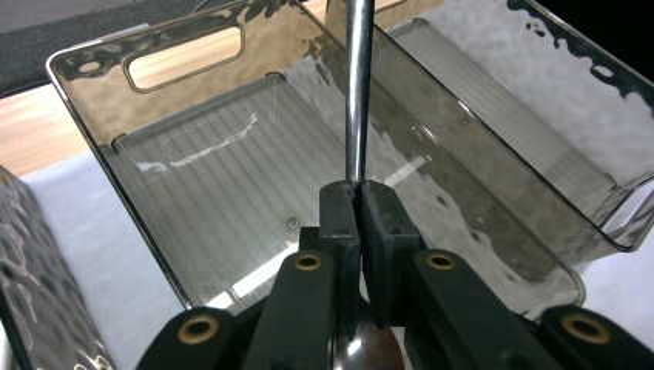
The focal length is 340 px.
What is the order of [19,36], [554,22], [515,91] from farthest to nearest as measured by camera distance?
[19,36] > [515,91] > [554,22]

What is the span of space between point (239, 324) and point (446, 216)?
0.180 m

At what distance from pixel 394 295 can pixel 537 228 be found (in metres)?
0.175

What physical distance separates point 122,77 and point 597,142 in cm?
37.8

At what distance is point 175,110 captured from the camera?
260 mm

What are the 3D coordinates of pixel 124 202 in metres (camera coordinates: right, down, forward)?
(-0.088, 0.007, 0.145)

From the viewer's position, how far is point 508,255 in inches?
7.36

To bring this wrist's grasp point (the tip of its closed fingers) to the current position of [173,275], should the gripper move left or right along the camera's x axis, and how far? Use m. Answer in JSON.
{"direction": "left", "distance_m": 0.070}

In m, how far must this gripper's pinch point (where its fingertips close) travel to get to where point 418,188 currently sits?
0.123

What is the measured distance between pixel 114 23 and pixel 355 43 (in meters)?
1.494

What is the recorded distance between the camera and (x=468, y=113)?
0.206 meters

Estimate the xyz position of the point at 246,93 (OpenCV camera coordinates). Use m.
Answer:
(-0.068, -0.078, 0.281)

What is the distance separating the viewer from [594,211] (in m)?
0.270

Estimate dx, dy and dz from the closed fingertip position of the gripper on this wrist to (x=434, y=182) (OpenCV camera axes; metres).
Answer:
(0.058, -0.009, 0.095)

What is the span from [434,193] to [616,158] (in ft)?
0.645

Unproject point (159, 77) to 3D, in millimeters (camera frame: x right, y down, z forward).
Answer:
(-115, -74, 229)

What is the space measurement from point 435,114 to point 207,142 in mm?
167

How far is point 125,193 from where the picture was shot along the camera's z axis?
148 millimetres

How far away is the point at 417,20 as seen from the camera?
1.204ft

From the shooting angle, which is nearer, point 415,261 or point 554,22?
point 415,261

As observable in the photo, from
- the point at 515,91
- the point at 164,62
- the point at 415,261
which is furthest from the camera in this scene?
the point at 515,91

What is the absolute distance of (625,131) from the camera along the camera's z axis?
0.273 metres

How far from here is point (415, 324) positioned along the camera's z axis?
7.2 cm

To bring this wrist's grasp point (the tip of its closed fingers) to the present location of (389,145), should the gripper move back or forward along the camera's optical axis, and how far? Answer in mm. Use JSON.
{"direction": "forward", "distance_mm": 114}

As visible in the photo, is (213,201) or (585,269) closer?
(213,201)

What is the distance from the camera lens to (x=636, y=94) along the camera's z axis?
257 millimetres

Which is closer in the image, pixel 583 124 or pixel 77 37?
pixel 583 124
